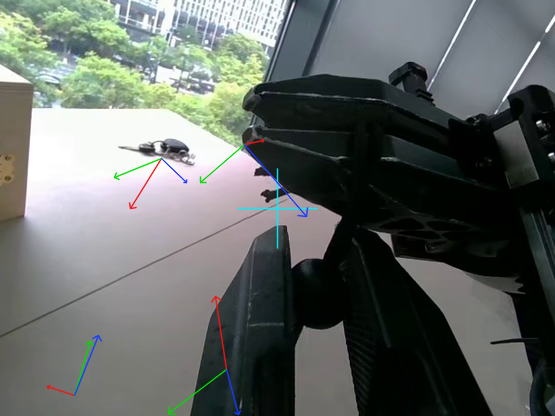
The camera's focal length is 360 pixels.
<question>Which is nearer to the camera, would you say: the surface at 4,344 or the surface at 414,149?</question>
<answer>the surface at 414,149</answer>
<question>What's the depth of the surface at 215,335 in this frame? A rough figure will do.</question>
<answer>7 centimetres</answer>
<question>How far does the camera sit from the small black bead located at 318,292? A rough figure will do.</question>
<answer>8 centimetres</answer>
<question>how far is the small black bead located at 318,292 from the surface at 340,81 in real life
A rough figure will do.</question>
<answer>5 centimetres</answer>
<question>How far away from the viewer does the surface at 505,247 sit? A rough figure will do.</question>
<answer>10 centimetres</answer>
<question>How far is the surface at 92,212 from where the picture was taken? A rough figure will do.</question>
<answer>39 centimetres</answer>
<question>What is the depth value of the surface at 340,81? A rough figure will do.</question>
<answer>9 centimetres</answer>
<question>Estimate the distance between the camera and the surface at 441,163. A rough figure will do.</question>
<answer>9 centimetres</answer>
